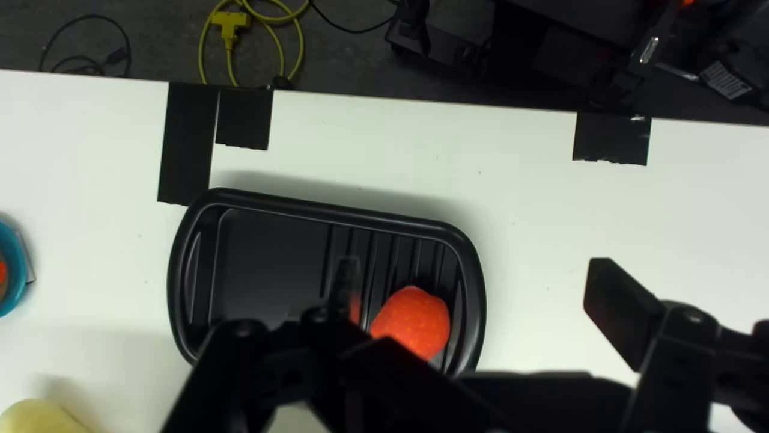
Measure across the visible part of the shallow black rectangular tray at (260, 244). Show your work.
Actual span ≈ 25.3 cm
Edges: (168, 274), (483, 287)
Span in pixels = √((483 - 168)² + (287 - 274)²) = 315 px
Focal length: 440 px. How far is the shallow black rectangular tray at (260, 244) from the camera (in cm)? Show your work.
Depth = focal length × actual span / span in pixels = 440 × 25.3 / 315 = 35.3 cm
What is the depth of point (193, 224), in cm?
35.9
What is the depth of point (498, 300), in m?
0.34
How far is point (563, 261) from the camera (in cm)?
32.4
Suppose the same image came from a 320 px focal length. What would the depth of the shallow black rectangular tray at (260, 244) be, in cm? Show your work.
Depth = focal length × actual span / span in pixels = 320 × 25.3 / 315 = 25.7 cm
